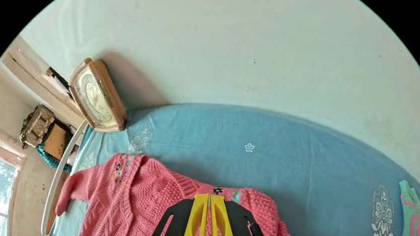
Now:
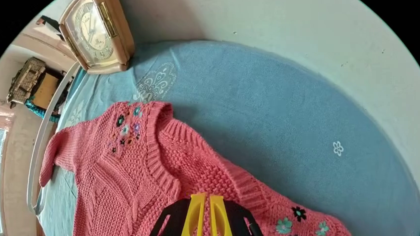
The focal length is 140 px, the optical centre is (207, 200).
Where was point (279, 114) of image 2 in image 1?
[207, 142]
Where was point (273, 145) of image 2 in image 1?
[204, 160]
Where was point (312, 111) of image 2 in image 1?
[229, 132]
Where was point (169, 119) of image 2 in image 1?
[147, 159]
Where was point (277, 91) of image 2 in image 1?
[206, 128]
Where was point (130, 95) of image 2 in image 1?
[126, 148]
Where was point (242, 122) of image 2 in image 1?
[186, 152]
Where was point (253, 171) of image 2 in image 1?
[194, 178]
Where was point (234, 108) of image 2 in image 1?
[182, 146]
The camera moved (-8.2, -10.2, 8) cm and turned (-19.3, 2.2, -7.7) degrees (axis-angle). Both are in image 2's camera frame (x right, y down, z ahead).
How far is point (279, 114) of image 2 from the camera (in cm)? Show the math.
Match in image 1: (207, 142)
Lens distortion: too large to triangulate
Estimated depth: about 14.9 cm
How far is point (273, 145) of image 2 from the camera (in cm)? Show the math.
Match in image 1: (204, 160)
Lens distortion: too large to triangulate
Estimated depth: about 15.6 cm
